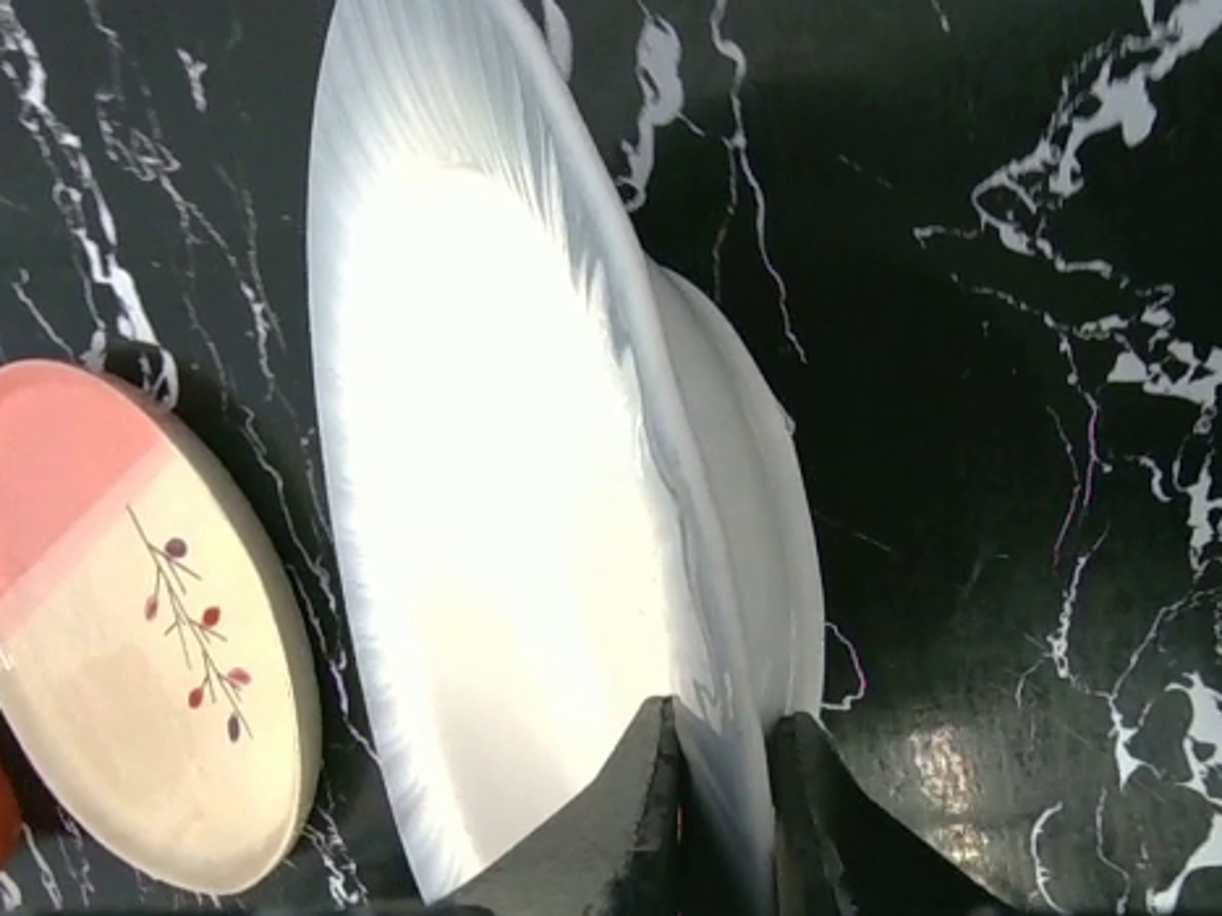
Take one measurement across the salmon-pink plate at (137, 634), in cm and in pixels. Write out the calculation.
Physical size ≈ 20.6 cm
Opposite edges: (19, 363), (250, 884)
Size in pixels = √((250 - 19)² + (884 - 363)²) = 570 px
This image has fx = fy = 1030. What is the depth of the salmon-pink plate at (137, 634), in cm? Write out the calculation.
Distance = focal length × physical size / size in pixels = 1030 × 20.6 / 570 = 37.2 cm
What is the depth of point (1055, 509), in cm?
20.9
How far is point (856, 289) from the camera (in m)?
0.216
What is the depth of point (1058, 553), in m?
0.211
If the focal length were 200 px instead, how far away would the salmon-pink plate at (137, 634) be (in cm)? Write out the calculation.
Distance = focal length × physical size / size in pixels = 200 × 20.6 / 570 = 7.2 cm
